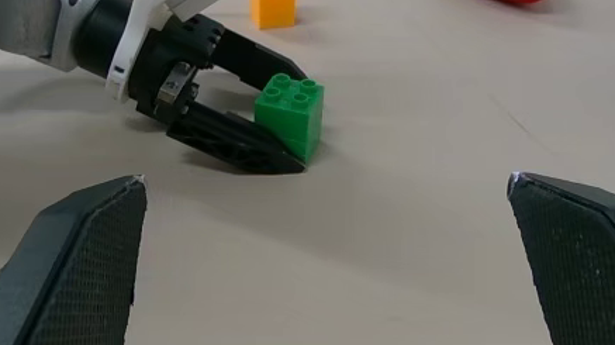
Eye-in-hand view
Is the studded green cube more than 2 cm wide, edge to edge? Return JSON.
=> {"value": true}
